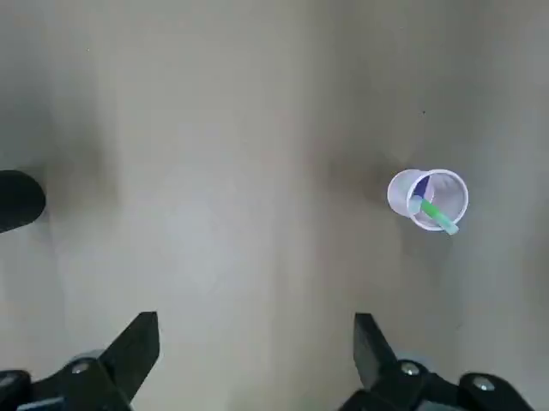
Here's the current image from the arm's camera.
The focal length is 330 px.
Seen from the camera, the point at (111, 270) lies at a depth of 58.6 cm.
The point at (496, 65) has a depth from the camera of 54.1 cm.
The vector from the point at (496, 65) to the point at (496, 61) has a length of 0.7 cm.
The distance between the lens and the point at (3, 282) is 58.7 cm.
